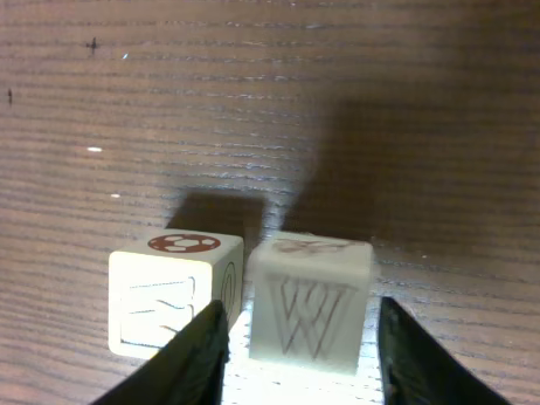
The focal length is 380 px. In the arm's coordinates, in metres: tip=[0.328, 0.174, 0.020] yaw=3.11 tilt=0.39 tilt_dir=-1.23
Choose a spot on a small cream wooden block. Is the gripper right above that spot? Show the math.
Small cream wooden block: pixel (175, 270)
Spot straight below the gripper: (294, 332)
Offset right in the image ≈ -0.031 m
Offset up in the image ≈ 0.014 m
Image right, in the arm's axes = (cos(yaw), sin(yaw)) = (cos(3.11), sin(3.11)) = (-1.000, 0.032)
Image up, in the arm's axes = (-sin(yaw), cos(yaw)) = (-0.032, -1.000)
Move = offset right × image right + offset up × image up = -0.031 × (-1.000, 0.032) + 0.014 × (-0.032, -1.000) = (0.031, -0.015) m
New position = tip + move = (0.328, 0.174) + (0.031, -0.015) = (0.359, 0.159) m
Distance to move = √(0.031² + (-0.015)²) = 0.034 m
Lined up (within 0.02 m)? 0.034 ≥ 0.02, so no
